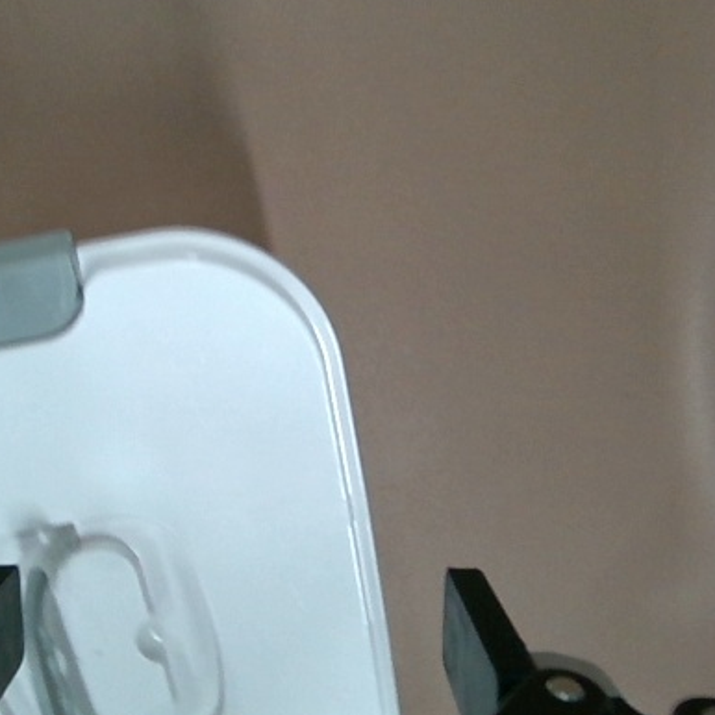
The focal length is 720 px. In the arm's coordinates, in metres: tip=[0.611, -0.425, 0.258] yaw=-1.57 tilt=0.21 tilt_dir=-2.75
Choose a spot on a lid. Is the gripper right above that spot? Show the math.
Lid: at (52, 441)
Spot straight below the gripper: (225, 421)
Error right in the picture: about -0.064 m
Error up in the picture: about -0.005 m
Picture right, in the arm's axes = (cos(yaw), sin(yaw)) = (cos(-1.57), sin(-1.57)) = (0.001, -1.000)
Picture up, in the arm's axes = (-sin(yaw), cos(yaw)) = (1.000, 0.001)
Move = error right * picture right + error up * picture up = -0.064 * (0.001, -1.000) + (-0.005) * (1.000, 0.001) = (-0.005, 0.064) m
Target = tip + move = (0.611, -0.425) + (-0.005, 0.064) = (0.606, -0.361) m
Length of the move = sqrt((-0.005)^2 + 0.064^2) = 0.064 m
Lined up (within 0.02 m)? 0.064 >= 0.02, so no
